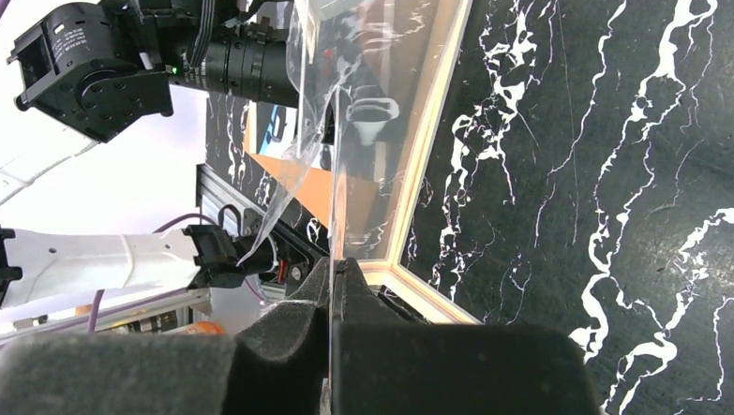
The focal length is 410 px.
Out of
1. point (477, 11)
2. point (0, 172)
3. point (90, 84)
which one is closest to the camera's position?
point (90, 84)

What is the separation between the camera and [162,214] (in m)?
0.813

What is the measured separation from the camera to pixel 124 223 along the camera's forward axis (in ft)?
2.513

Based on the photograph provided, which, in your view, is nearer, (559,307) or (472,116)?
(559,307)

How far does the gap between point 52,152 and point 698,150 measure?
0.424m

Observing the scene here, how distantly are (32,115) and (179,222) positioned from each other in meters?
0.614

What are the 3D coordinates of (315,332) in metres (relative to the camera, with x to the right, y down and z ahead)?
(-0.010, 0.024, 0.079)

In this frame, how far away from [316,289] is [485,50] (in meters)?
0.300

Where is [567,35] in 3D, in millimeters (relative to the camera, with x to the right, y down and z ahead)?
(142, -122, 292)

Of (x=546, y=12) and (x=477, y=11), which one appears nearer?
(x=546, y=12)

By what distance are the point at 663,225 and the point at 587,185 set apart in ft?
0.173

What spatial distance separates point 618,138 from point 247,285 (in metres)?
0.625

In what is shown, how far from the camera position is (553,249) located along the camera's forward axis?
0.318 metres

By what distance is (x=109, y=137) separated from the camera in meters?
0.289

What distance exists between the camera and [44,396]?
2.9 cm

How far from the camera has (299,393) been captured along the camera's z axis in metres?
0.052

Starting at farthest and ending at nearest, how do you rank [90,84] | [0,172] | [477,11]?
[477,11] > [0,172] > [90,84]

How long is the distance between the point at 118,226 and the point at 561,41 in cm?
78.7

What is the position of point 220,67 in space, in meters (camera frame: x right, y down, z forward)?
(-0.108, -0.103, 0.299)

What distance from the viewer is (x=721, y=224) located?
0.243 m

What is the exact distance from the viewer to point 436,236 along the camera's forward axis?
401 millimetres

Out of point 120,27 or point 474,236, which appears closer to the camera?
point 120,27

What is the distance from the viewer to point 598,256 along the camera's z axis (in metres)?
0.295
